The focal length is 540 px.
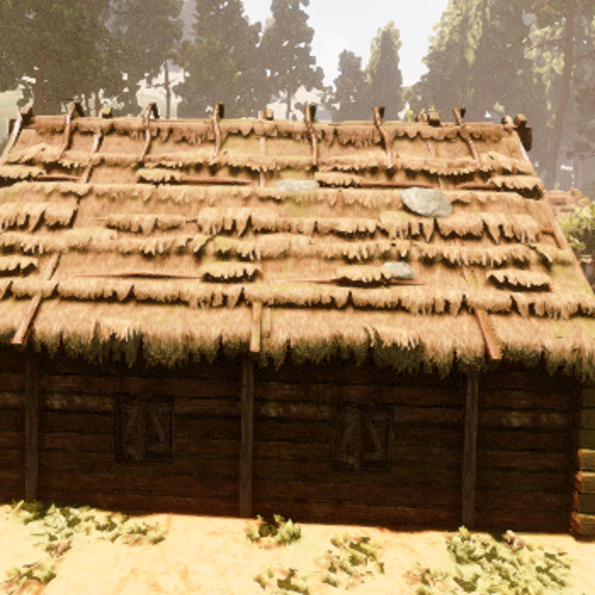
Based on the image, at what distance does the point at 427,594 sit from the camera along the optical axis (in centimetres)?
883

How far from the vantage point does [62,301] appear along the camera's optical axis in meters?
9.88

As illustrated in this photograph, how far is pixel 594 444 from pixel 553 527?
68.9 inches

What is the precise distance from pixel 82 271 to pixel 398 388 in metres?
6.34

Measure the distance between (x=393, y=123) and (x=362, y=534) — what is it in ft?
29.4

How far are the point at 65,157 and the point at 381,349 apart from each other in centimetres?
825

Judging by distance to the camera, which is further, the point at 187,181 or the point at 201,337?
the point at 187,181

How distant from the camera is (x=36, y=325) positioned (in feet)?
31.2

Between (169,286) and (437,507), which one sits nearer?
(169,286)

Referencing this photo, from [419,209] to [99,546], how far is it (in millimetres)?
8468

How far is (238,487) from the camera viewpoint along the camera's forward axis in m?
10.5

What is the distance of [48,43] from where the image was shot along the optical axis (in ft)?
144

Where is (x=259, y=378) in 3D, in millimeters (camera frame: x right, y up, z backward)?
(-741, -1399, -10207)

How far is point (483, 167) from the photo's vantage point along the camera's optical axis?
1234 cm

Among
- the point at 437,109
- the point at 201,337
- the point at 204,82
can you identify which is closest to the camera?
the point at 201,337

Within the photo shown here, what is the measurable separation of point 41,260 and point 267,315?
4677mm

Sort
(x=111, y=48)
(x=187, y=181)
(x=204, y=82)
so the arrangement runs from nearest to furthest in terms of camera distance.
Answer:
(x=187, y=181), (x=111, y=48), (x=204, y=82)

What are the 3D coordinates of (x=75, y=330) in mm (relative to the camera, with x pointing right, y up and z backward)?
(-3962, -544, -9522)

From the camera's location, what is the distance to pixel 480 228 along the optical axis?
11.3m

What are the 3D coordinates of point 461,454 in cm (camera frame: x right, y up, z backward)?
(290, -273, -1061)

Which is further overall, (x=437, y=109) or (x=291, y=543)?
(x=437, y=109)

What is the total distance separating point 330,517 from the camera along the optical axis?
422 inches

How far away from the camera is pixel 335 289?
399 inches
